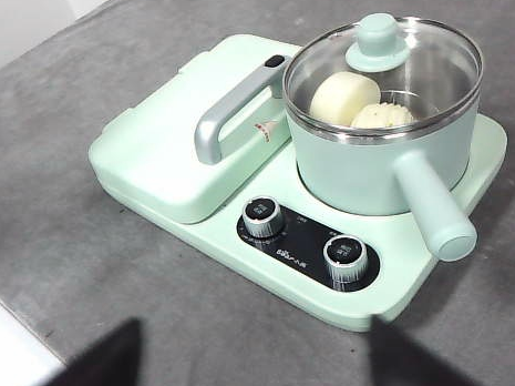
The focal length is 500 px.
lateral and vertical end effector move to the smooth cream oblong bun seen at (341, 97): 75 mm to the right, then 10 mm up
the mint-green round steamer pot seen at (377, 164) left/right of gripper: Right
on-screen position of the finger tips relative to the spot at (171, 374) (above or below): Above
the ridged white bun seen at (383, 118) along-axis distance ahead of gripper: 303 mm
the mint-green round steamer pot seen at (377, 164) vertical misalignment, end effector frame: 30 mm down
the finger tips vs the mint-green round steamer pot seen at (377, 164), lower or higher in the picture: Lower
